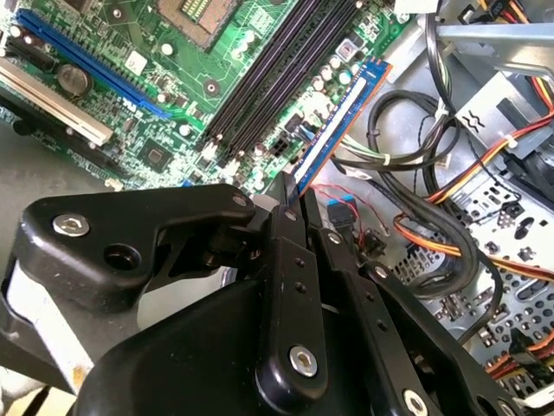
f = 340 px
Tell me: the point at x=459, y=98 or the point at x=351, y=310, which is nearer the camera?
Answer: The point at x=351, y=310.
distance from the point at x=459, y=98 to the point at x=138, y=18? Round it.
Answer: 9 inches.
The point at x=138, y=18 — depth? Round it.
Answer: 9 inches.
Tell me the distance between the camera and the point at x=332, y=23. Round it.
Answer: 9 inches.
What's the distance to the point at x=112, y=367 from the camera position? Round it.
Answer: 2 inches.
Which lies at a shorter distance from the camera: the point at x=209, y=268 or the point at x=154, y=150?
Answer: The point at x=209, y=268.
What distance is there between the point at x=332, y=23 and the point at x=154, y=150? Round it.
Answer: 6 inches.
